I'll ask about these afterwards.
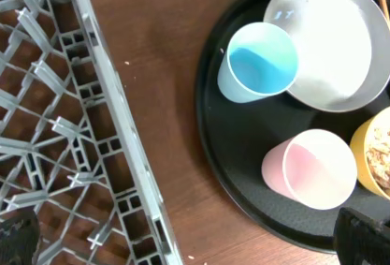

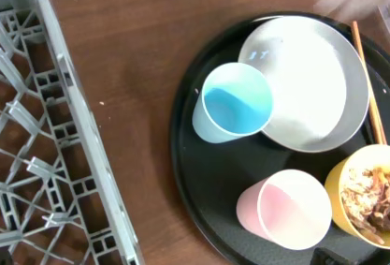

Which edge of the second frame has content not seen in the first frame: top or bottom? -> top
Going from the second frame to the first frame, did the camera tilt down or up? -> down
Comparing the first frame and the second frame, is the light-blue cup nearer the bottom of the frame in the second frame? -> yes
